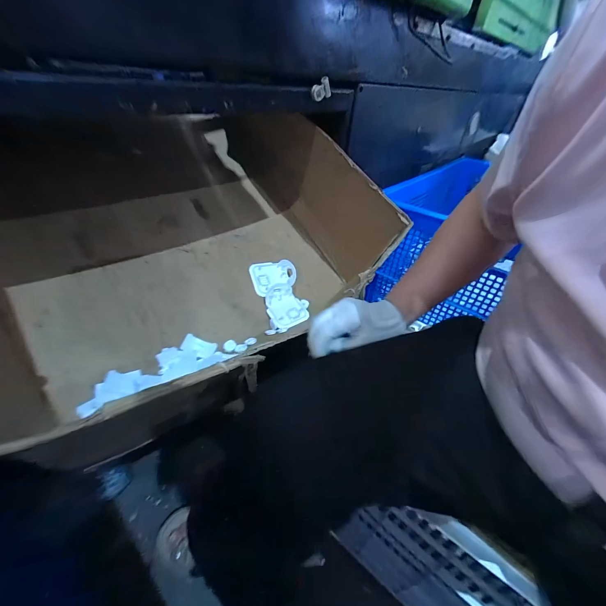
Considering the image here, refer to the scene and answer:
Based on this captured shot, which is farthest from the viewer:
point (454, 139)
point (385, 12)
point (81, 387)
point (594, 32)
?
point (454, 139)

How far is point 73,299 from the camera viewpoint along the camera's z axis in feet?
1.637

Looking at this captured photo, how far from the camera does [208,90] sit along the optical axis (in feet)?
1.331

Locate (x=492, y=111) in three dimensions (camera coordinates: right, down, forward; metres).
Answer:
(0.802, -0.809, 1.211)

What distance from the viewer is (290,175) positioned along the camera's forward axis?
795 mm

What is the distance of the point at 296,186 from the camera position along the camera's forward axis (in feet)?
2.675

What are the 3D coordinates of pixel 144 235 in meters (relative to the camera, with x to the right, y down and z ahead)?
(-0.353, -0.150, 0.639)

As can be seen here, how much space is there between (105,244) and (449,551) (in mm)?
772

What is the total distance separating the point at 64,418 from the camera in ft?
1.401

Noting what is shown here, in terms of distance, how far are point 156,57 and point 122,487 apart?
81.6 centimetres

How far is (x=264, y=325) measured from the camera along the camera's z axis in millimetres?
652

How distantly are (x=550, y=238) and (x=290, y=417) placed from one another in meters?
0.685

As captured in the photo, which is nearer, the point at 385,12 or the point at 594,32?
the point at 594,32

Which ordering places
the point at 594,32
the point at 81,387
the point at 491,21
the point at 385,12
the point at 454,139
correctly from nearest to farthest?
the point at 594,32, the point at 81,387, the point at 385,12, the point at 491,21, the point at 454,139

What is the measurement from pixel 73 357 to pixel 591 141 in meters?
0.645

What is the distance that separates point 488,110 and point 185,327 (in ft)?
4.787

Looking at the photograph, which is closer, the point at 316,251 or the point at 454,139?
the point at 316,251

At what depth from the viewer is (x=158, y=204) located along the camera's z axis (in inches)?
25.93

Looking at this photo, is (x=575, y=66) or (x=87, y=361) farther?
(x=87, y=361)

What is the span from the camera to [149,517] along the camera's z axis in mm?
573

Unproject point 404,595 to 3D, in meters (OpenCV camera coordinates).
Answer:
(0.170, 0.490, 0.481)

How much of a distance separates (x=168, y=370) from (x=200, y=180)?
0.534 metres

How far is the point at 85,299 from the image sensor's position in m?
0.511
